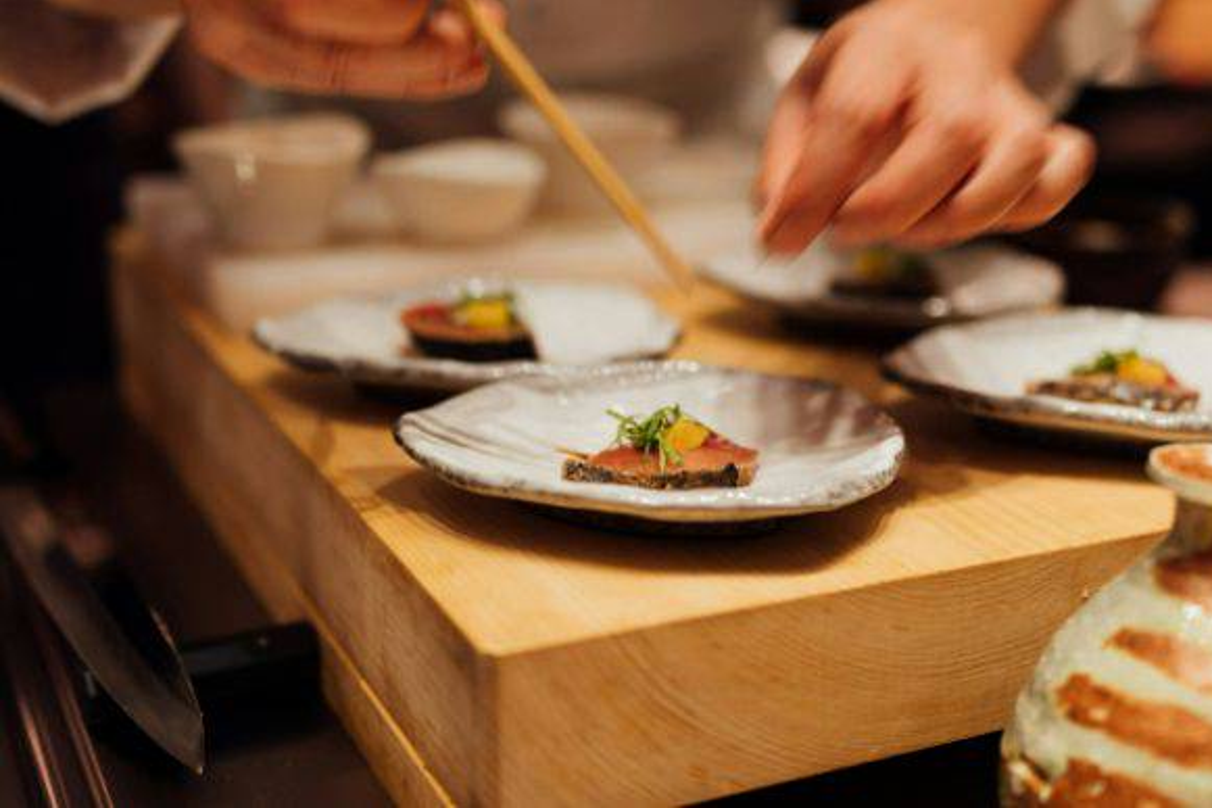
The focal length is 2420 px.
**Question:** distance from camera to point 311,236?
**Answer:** 112.9 cm

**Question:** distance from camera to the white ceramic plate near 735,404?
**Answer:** 91.7 cm

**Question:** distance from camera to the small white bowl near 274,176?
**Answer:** 108.8 cm

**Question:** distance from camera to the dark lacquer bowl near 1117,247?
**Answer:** 117.2 cm

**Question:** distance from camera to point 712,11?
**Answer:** 141.6 cm

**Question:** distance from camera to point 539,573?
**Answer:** 78.3 cm

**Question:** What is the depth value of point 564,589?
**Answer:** 77.2 cm

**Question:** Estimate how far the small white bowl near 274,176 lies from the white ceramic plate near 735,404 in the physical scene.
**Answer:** 28.5 cm

